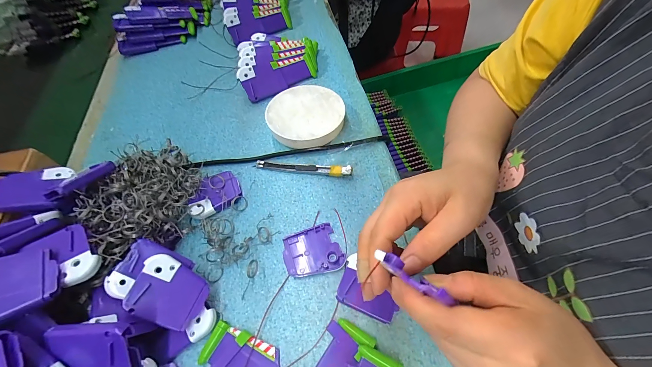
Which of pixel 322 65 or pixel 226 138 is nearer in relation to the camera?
pixel 226 138

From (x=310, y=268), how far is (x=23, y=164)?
13.60 inches

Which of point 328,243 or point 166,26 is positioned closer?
point 328,243

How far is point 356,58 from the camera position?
0.823 metres

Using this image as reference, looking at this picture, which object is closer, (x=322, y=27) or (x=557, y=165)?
(x=557, y=165)

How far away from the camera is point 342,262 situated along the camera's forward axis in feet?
0.954

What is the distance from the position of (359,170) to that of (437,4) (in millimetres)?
1177

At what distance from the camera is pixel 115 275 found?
0.246m

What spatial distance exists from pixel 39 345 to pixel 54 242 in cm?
7.8

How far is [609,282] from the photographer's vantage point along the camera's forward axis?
0.180 metres

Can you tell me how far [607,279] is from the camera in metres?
0.181

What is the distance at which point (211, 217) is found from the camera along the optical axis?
1.077ft

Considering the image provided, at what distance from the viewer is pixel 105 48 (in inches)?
21.06

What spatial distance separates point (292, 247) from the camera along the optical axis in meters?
0.305

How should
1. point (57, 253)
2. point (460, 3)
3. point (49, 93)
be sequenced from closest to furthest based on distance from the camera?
point (57, 253) < point (49, 93) < point (460, 3)

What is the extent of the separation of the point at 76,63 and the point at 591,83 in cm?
74.2

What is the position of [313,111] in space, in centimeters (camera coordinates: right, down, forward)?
(-1.7, -9.8, 37.7)

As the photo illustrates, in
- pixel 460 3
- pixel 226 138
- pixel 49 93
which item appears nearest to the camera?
pixel 226 138

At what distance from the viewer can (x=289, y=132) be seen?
1.163 ft

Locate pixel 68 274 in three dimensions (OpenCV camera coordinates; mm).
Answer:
(-208, 74, 223)

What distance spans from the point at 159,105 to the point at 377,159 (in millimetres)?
351

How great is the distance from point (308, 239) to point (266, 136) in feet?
0.549

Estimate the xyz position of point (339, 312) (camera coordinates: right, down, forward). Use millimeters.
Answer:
(13, 125, 270)
